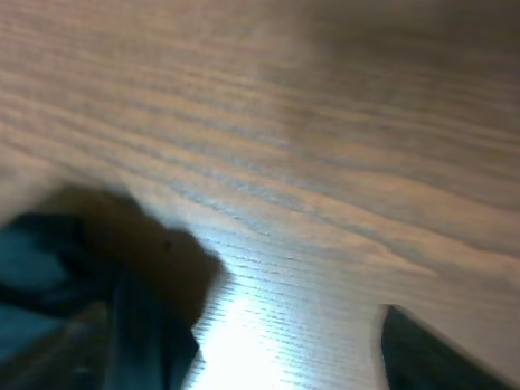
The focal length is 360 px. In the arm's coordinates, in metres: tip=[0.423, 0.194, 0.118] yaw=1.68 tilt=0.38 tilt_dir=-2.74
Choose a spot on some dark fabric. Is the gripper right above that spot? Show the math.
Dark fabric: pixel (3, 295)
Going straight down, the gripper lands at: (269, 243)
Offset right in the image ~ -0.131 m
Offset up in the image ~ -0.021 m
Image right, in the arm's axes = (cos(yaw), sin(yaw)) = (cos(1.68), sin(1.68)) = (-0.109, 0.994)
Image up, in the arm's axes = (-sin(yaw), cos(yaw)) = (-0.994, -0.109)
Move = offset right * image right + offset up * image up = -0.131 * (-0.109, 0.994) + (-0.021) * (-0.994, -0.109) = (0.035, -0.128) m
Goal = tip + move = (0.423, 0.194) + (0.035, -0.128) = (0.458, 0.066) m
Distance to move = sqrt(0.035**2 + (-0.128)**2) = 0.133 m
Lined up (within 0.02 m)? 0.133 >= 0.02, so no
